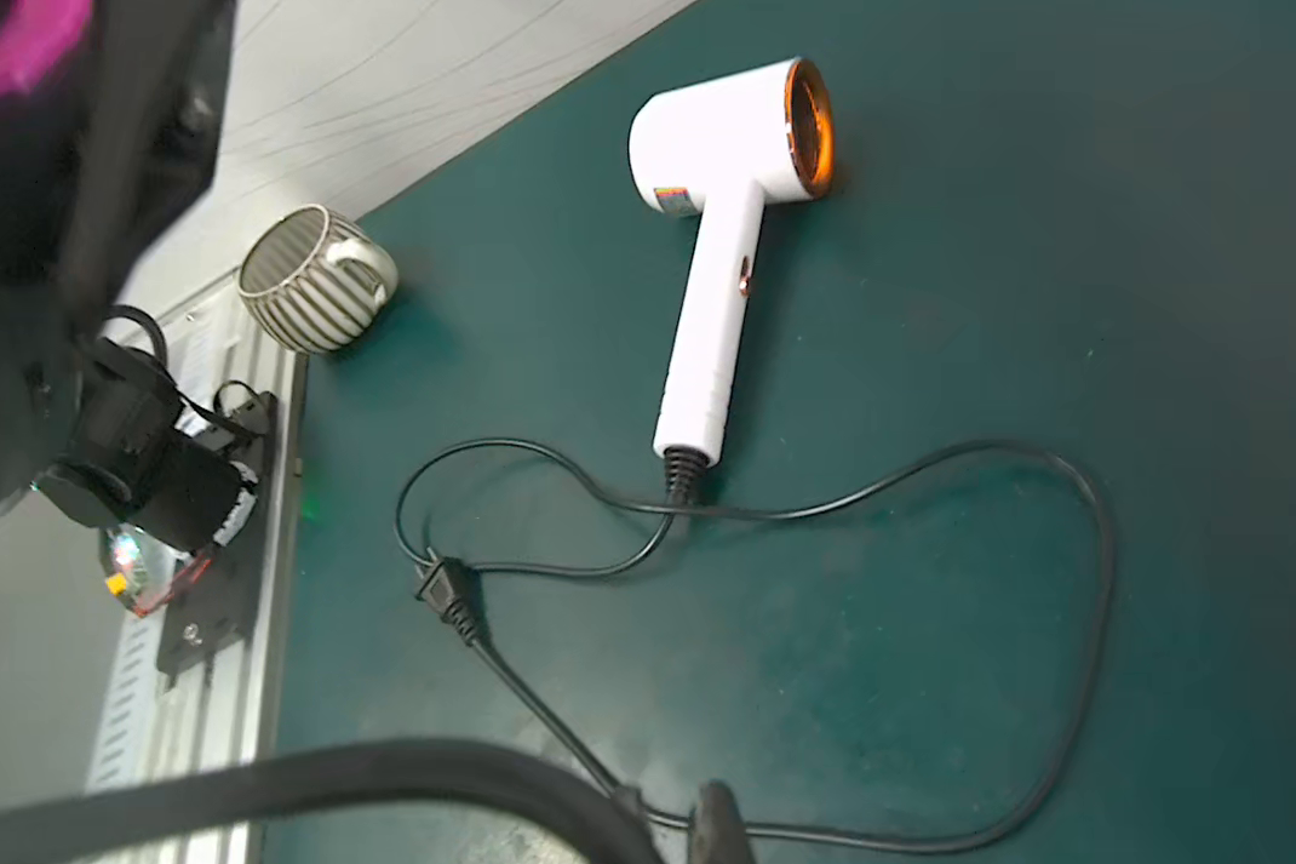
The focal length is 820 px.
The white hair dryer appears at a camera distance of 0.477 meters.
The camera sees the striped mug at a depth of 0.602 meters.
Measured across, the striped mug comes to 0.114 meters.
The distance separating the striped mug near (314, 279) and the white hair dryer near (724, 228) is roughly 0.319 meters.
